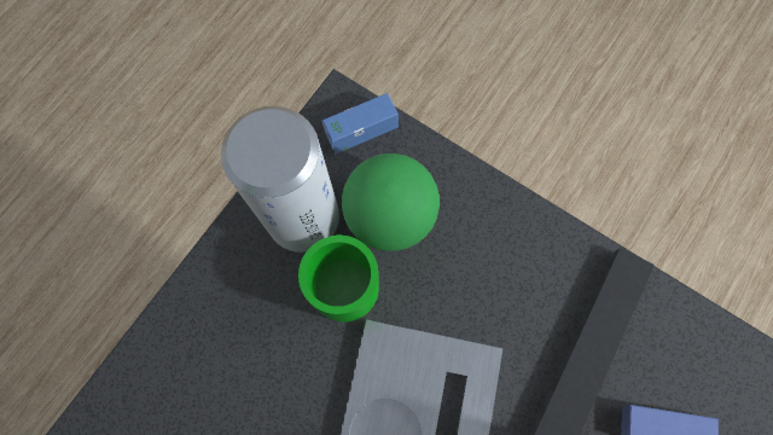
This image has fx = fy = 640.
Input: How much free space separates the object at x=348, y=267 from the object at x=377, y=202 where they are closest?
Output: 0.4 cm.
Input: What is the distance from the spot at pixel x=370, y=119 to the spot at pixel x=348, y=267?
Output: 10.9 cm.
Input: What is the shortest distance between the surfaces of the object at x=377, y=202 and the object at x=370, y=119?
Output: 2.9 cm.
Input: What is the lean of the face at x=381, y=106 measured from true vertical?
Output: 90°.
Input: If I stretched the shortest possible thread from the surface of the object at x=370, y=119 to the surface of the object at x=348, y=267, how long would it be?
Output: 7.7 cm.
